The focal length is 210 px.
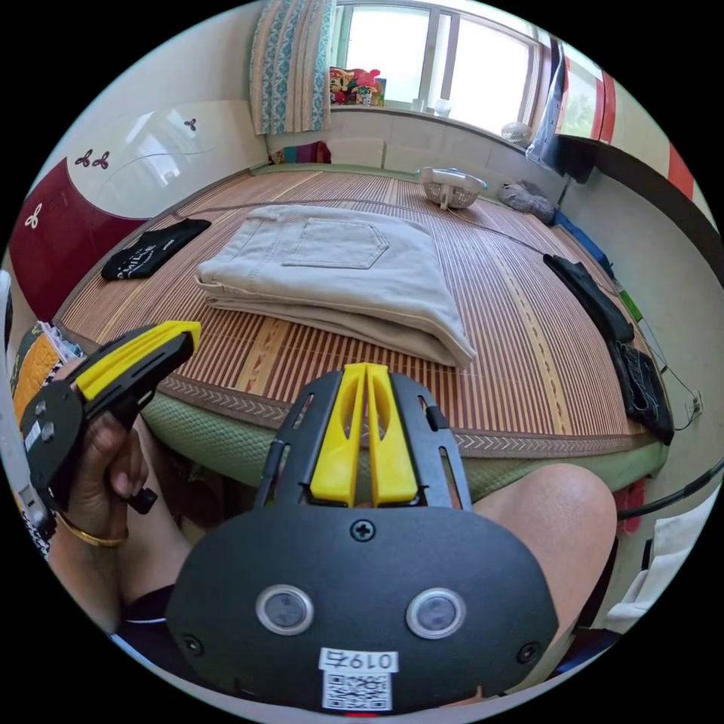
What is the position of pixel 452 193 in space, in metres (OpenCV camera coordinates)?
(0.436, -0.892, 0.808)

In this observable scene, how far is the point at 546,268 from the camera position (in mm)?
618

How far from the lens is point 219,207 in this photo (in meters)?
0.76

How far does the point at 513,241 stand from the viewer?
71.5 cm

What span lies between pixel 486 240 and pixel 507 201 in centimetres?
139.2

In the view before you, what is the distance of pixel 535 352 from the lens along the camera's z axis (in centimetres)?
37.8

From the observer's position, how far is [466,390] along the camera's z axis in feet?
1.06

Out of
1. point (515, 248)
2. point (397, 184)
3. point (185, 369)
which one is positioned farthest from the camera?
point (397, 184)

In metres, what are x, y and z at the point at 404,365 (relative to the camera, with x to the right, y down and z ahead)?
(0.063, -0.006, 0.343)

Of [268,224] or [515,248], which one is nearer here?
[268,224]

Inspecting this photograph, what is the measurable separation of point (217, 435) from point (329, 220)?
50.5 cm

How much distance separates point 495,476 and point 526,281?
0.60 m

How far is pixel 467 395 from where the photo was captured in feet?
1.05

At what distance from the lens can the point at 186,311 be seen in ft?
1.23

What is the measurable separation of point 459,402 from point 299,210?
1.814 feet

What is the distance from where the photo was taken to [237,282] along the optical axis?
0.32 meters

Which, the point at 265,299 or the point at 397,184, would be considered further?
the point at 397,184

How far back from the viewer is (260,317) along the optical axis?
0.38m

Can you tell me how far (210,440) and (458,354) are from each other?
0.42 meters

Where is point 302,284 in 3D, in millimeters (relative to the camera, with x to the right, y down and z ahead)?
(-104, -138, 322)

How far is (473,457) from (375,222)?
539mm

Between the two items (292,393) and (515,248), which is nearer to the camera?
(292,393)

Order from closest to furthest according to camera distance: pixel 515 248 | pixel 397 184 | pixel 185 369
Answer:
pixel 185 369, pixel 515 248, pixel 397 184
